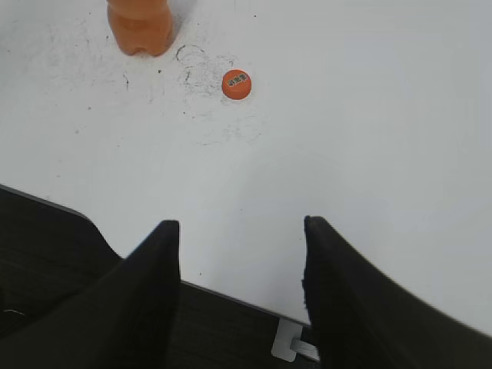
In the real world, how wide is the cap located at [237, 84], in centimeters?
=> 2.9cm.
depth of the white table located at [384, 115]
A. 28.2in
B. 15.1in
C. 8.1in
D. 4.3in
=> B.
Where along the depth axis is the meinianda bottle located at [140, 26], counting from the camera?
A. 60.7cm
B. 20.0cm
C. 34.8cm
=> C.
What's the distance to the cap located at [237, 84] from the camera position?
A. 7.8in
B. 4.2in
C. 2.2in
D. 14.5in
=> D.
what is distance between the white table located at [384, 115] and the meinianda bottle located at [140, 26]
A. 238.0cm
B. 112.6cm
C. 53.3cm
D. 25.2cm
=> D.
